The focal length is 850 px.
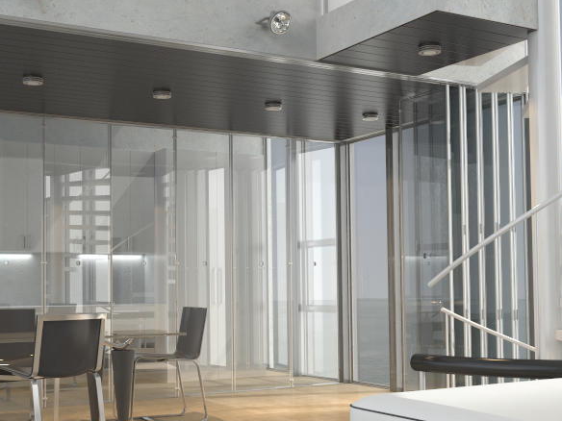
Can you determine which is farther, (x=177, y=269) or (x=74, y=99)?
(x=177, y=269)

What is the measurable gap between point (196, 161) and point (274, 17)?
3146 millimetres

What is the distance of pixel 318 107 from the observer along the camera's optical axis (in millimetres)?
7750

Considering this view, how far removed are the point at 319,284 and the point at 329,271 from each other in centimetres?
21

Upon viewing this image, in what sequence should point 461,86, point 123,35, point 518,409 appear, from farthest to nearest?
point 461,86, point 123,35, point 518,409

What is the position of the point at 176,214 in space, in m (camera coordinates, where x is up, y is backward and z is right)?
(-0.04, -8.47, -1.04)

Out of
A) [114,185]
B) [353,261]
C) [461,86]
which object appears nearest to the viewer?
[461,86]

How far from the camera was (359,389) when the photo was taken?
883 centimetres

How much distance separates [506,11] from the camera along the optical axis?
5.40 meters

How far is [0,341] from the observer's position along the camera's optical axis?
5764 mm

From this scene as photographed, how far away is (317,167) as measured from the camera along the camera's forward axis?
31.0 ft

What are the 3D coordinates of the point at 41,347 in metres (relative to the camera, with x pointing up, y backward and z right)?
(-0.89, -5.48, -1.56)

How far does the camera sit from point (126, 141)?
8.30 m

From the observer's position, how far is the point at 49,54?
5836 millimetres

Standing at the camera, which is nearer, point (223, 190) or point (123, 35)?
point (123, 35)

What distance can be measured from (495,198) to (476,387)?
4.10 metres

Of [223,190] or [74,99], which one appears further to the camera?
[223,190]

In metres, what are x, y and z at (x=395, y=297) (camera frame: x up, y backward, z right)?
(-0.89, -8.69, 1.16)

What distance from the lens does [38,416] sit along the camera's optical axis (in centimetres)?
542

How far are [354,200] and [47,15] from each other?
5025 mm

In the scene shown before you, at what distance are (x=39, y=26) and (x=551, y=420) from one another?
12.1 feet

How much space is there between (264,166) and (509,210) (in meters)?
2.88

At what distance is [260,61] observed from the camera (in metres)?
6.16
